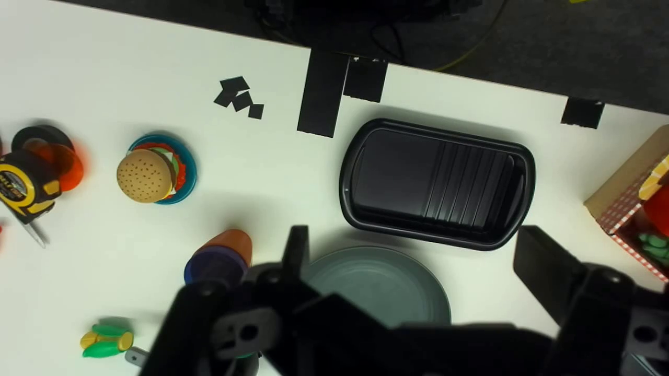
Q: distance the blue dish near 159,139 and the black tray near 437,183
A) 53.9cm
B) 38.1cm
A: B)
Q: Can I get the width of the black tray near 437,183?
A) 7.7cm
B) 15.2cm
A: B)
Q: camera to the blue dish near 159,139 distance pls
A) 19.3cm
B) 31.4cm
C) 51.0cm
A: C)
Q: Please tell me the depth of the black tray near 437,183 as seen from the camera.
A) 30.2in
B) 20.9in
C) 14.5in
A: B)
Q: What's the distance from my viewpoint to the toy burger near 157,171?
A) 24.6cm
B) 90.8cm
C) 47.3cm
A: C)
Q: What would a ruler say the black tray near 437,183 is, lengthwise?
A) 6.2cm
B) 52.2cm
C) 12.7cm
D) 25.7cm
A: D)
